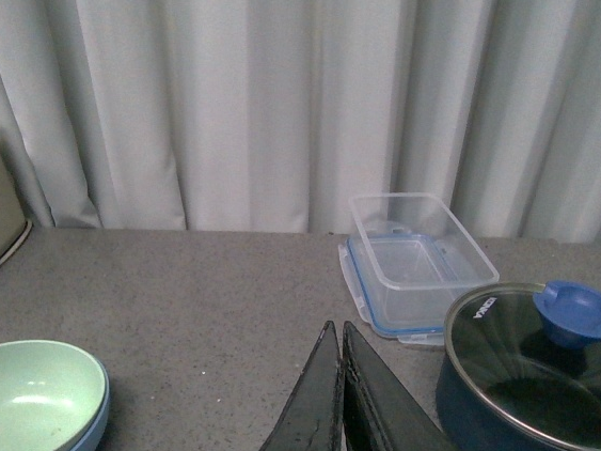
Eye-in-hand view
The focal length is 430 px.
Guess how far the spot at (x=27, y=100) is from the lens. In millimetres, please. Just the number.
525
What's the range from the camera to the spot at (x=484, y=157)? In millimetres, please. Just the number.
633
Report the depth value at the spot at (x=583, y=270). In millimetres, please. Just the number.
590
